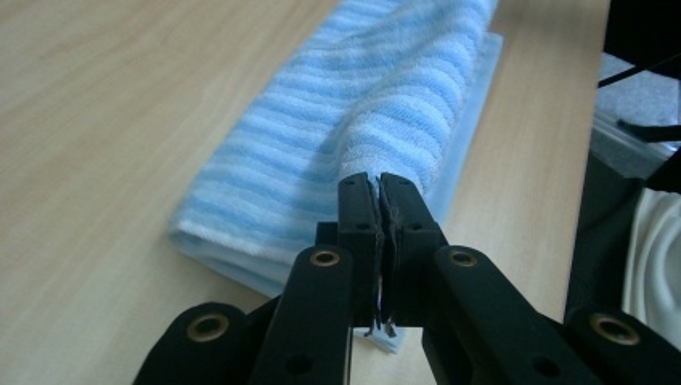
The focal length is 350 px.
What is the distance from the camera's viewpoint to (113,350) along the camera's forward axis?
155mm

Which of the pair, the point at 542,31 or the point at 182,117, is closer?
the point at 182,117

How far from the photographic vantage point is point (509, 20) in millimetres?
315

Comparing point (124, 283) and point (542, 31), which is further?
point (542, 31)

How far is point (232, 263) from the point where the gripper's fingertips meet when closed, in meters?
0.085

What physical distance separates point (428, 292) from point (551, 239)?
17.7 centimetres

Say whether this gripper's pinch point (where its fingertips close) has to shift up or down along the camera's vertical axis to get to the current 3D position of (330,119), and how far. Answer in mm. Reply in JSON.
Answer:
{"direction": "up", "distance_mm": 50}

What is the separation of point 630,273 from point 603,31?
24.4 cm

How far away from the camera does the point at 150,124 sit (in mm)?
208

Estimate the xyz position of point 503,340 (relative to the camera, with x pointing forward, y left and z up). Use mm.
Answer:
(52, -25, -22)

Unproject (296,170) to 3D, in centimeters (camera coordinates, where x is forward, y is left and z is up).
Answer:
(18.6, 2.3, 1.1)

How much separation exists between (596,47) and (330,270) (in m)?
0.377

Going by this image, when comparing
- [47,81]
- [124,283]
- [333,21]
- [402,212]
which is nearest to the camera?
[402,212]

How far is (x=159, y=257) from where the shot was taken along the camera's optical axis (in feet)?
0.575

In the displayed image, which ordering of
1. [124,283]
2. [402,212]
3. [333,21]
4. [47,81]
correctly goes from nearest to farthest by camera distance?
[402,212] → [124,283] → [47,81] → [333,21]

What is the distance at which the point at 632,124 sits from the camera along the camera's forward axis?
108.8cm

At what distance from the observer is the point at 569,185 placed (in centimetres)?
23.8

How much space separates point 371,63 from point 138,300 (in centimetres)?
19.1

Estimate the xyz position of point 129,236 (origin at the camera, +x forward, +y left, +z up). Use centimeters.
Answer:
(17.7, 10.8, -2.3)

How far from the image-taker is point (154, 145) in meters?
0.202

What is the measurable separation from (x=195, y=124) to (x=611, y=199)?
1.002 ft

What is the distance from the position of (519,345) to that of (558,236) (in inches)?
7.92

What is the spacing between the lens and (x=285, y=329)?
55mm

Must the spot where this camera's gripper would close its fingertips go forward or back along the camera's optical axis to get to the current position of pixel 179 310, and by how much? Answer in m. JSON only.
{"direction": "forward", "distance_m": 0.054}

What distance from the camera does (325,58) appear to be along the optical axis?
0.240m

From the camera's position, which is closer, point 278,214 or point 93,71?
point 278,214

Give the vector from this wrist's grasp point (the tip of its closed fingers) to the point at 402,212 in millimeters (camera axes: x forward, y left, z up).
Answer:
(-23, -6, 1)
